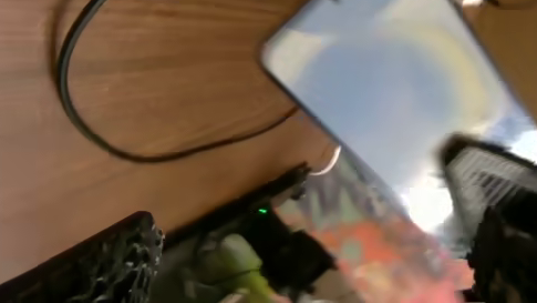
**How far back from the lens is the phone at <377, 58>?
A. 5.0 cm
B. 14.1 cm
C. 8.4 cm**
B. 14.1 cm

**For a straight-on approach to the phone at <377, 58>, what lateral and vertical repositioning does the gripper need first?
A. right: 2.2 cm, down: 2.6 cm
B. left: 2.2 cm, down: 2.6 cm
C. right: 2.2 cm, up: 2.6 cm
D. left: 2.2 cm, up: 2.6 cm**
C. right: 2.2 cm, up: 2.6 cm

